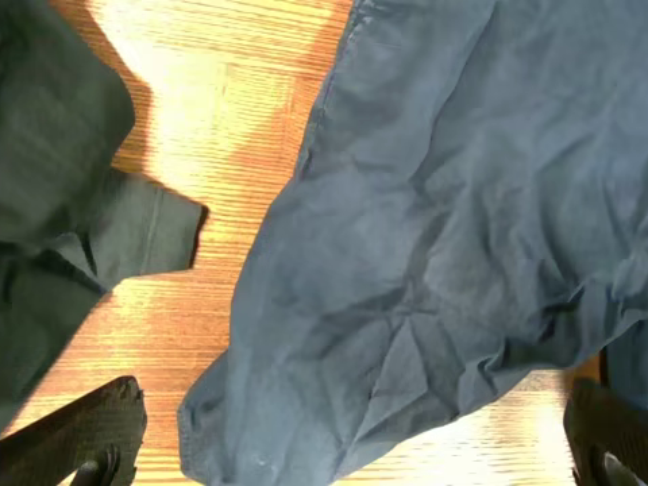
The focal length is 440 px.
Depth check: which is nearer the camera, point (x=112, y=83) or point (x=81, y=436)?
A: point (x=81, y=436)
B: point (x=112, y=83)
A: point (x=81, y=436)
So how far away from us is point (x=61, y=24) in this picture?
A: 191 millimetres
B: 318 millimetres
A: 191 millimetres
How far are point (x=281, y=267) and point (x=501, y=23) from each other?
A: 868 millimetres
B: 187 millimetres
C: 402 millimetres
B: 187 millimetres
